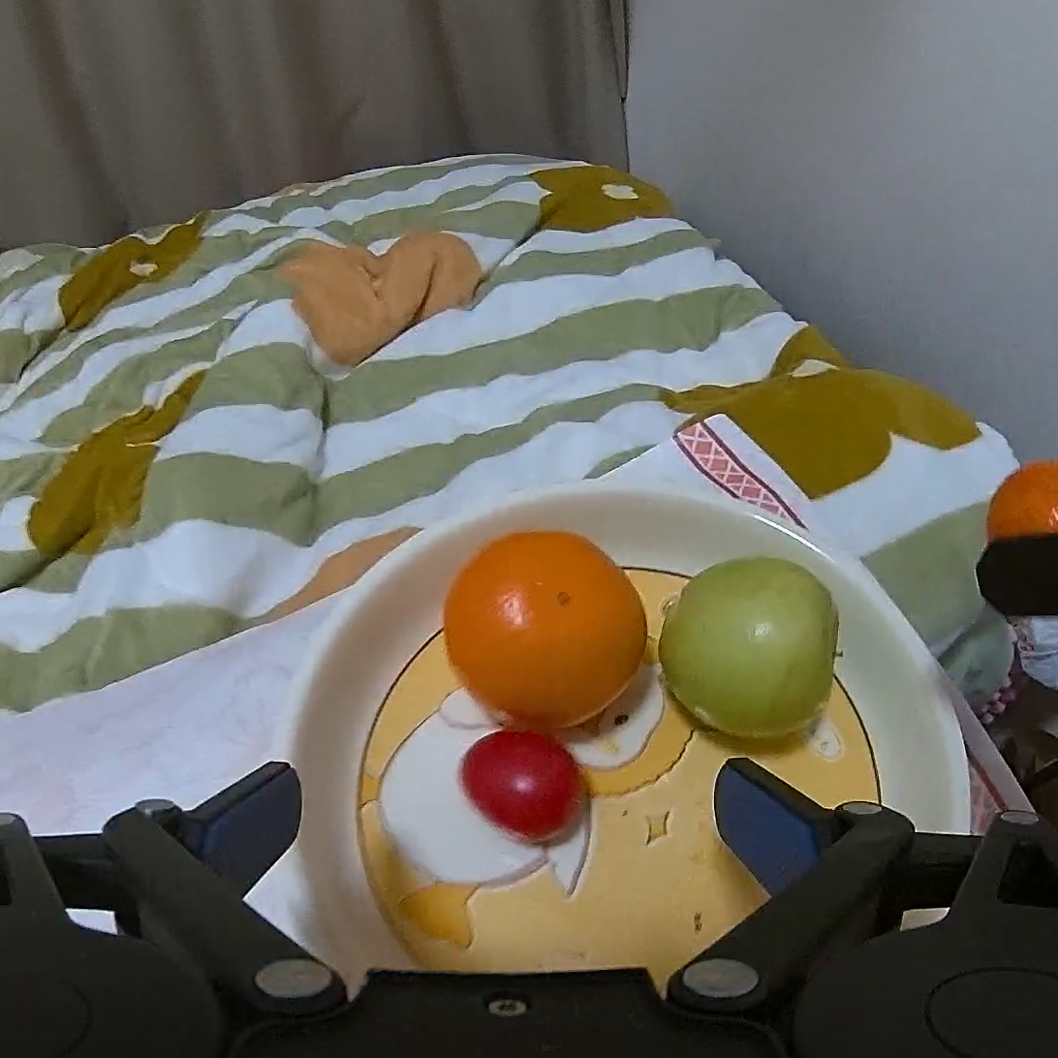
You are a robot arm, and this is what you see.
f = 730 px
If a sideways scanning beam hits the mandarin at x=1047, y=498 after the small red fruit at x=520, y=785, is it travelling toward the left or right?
right

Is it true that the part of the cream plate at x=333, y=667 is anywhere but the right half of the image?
yes

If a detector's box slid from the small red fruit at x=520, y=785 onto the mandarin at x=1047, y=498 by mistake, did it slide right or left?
right

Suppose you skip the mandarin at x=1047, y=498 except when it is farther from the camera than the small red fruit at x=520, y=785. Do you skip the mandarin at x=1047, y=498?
yes

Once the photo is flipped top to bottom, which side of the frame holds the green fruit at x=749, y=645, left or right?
right

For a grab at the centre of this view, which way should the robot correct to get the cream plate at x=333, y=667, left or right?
left

